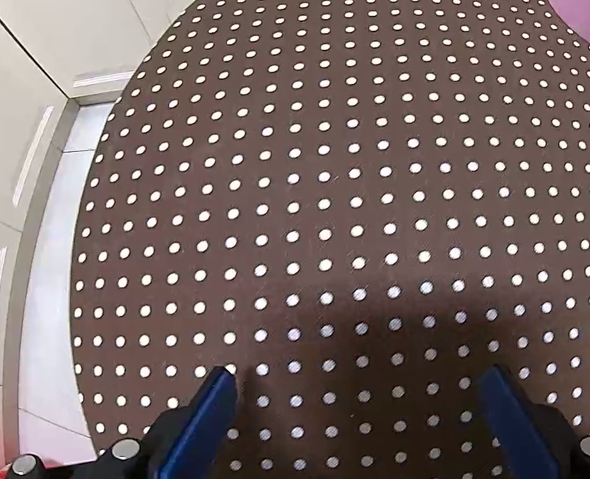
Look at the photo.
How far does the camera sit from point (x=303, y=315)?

It's 0.143 m away.

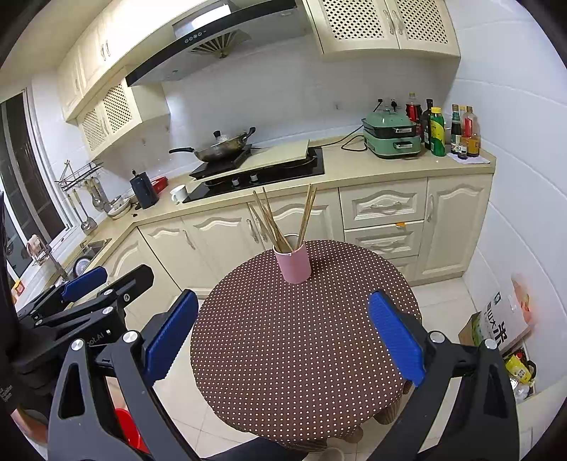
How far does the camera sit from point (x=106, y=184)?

It's 1.374 m away.

